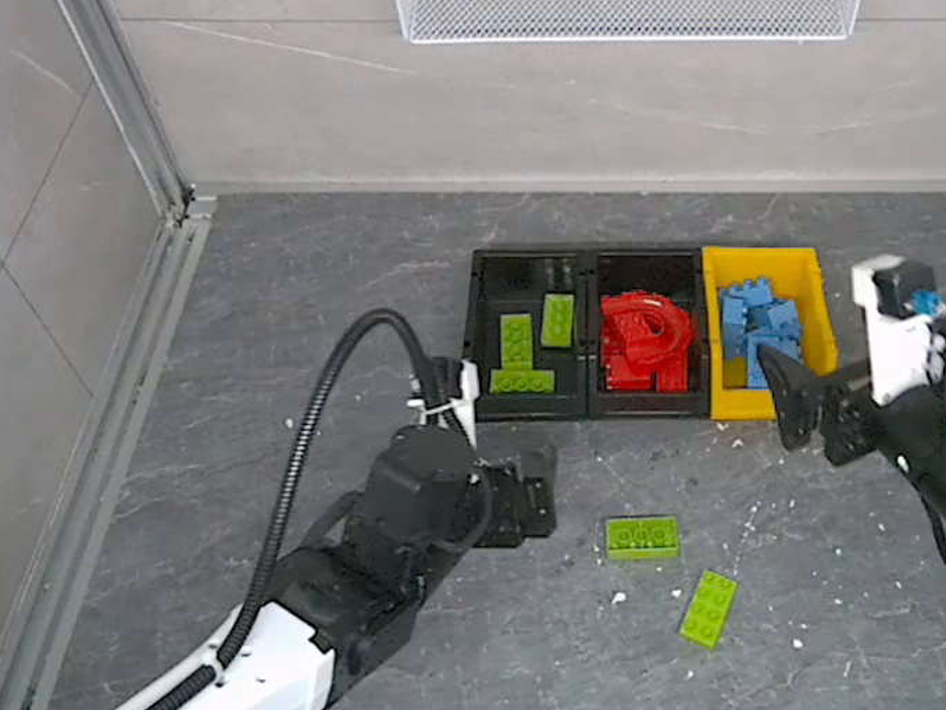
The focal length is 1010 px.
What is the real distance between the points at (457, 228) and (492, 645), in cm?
50.3
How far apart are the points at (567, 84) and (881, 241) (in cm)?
40.9
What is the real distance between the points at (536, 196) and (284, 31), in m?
0.34
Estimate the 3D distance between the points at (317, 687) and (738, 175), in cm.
84.5
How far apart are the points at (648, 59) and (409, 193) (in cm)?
33.6
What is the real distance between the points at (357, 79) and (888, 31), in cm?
58.9
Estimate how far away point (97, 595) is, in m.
0.92
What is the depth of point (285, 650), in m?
0.55
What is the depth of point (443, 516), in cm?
64.1
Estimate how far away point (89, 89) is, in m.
1.10
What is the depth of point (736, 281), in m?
1.09
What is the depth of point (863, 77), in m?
1.15
